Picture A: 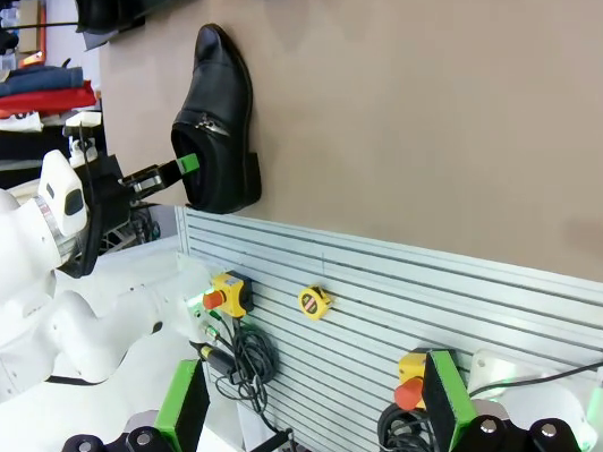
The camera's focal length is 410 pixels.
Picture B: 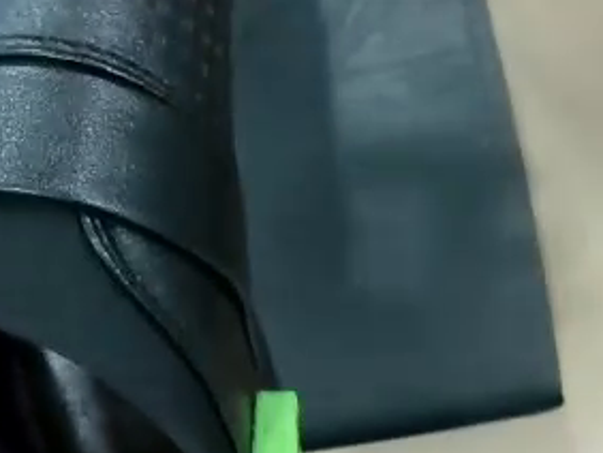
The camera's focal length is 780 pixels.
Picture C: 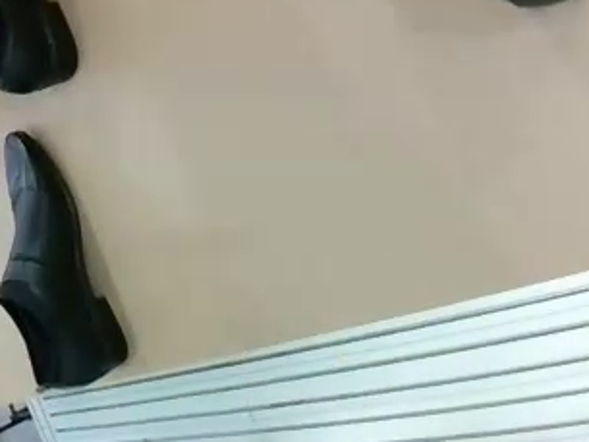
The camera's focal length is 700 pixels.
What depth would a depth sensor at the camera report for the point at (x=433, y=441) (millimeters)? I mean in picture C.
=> 685 millimetres
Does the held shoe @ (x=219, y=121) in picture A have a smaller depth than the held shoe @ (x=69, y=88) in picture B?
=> no
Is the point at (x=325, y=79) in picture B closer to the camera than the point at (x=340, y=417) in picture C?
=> yes
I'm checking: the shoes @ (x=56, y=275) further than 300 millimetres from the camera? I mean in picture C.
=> yes
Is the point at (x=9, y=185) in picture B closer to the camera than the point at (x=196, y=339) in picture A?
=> yes
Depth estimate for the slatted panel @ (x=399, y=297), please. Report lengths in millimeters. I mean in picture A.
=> 621 millimetres
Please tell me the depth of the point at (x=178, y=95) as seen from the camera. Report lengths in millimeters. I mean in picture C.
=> 584 millimetres
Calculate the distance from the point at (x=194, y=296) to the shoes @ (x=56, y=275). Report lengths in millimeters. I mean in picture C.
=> 141 millimetres
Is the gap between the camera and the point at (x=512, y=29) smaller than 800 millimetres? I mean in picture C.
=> yes
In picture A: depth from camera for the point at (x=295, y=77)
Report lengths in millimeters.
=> 485 millimetres
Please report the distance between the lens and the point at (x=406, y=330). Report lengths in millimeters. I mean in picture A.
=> 624 millimetres
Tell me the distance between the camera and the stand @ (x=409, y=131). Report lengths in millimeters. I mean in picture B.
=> 288 millimetres
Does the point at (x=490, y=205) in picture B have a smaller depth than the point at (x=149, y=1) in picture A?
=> yes
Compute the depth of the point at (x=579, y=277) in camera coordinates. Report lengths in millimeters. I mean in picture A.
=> 301 millimetres
